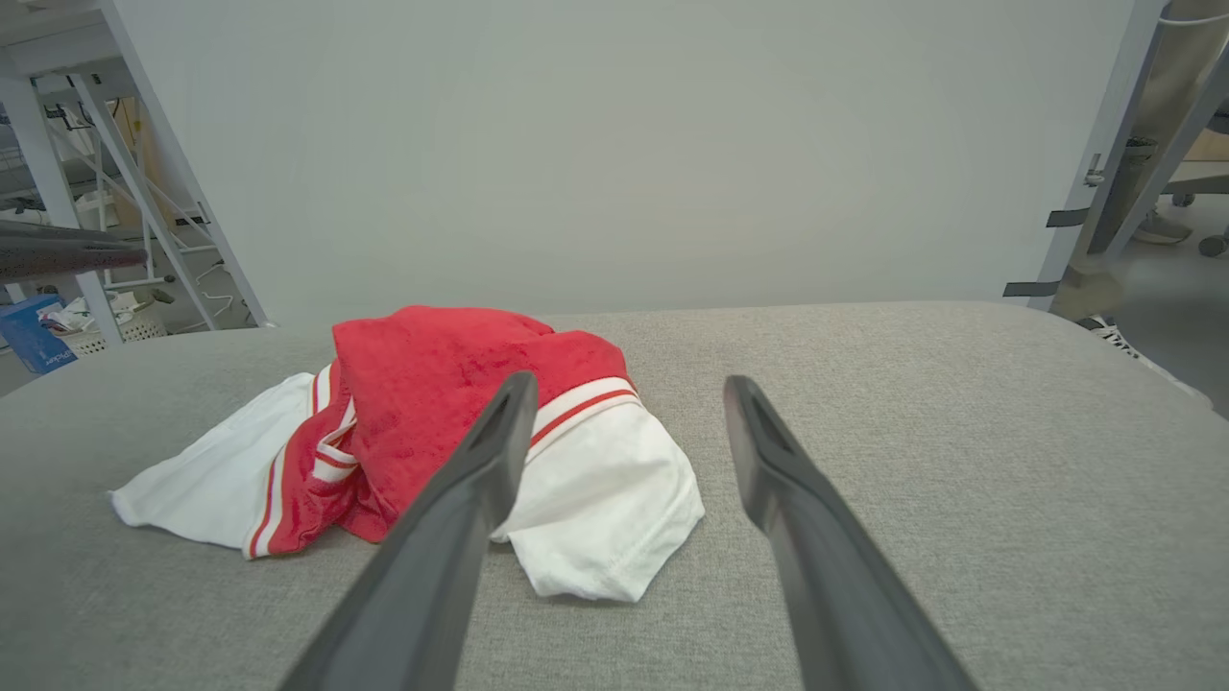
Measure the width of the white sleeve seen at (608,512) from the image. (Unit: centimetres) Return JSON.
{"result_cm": 9.2}
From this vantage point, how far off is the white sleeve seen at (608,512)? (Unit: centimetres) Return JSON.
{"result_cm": 22.0}
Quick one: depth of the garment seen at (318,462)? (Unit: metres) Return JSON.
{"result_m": 0.238}
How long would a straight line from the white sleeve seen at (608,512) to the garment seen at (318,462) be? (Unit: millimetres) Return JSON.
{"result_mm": 150}
